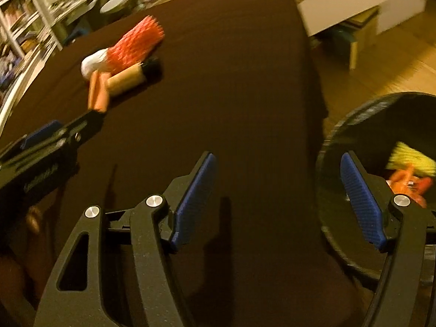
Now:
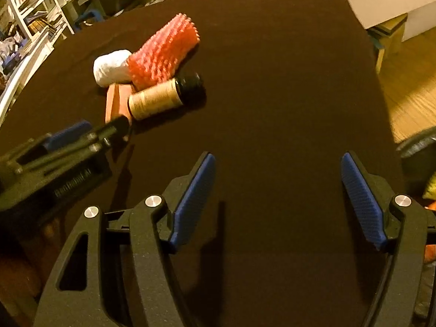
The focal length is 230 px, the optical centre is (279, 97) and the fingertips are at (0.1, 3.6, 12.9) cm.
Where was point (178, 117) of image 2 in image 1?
[143, 90]
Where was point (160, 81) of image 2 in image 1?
[130, 66]
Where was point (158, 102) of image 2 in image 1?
[128, 79]
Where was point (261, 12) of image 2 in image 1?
[214, 10]
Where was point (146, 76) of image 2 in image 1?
[120, 63]
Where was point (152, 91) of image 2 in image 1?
[123, 72]
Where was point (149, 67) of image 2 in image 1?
[122, 56]
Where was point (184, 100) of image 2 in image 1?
[147, 76]
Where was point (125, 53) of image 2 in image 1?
[105, 50]
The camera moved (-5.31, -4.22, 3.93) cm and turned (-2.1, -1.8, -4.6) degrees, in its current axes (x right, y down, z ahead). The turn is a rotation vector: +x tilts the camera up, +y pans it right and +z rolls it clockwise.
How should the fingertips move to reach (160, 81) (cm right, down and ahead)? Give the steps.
Match in image 1: (130, 66)
Lens distortion: too large to triangulate
Depth ≈ 18.6 cm
Right of the camera ≈ -10.7 cm
Down from the camera ≈ -1.5 cm
Offset = (right, down, depth) - fingertips = (-10.7, -1.5, 18.6) - (0.1, 3.6, 12.9) = (-10.8, -5.1, 5.7) cm
If I closed now, would that point be between the fingertips? no
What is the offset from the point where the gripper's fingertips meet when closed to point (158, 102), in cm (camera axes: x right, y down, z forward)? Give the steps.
Match in image 1: (128, 79)
Lens distortion: too large to triangulate
Depth ≈ 16.7 cm
Right of the camera ≈ -9.8 cm
Down from the camera ≈ 0.3 cm
Offset = (right, down, depth) - fingertips = (-9.8, 0.3, 16.7) - (0.1, 3.6, 12.9) = (-9.9, -3.3, 3.8) cm
If I closed now, would that point be between the fingertips? no
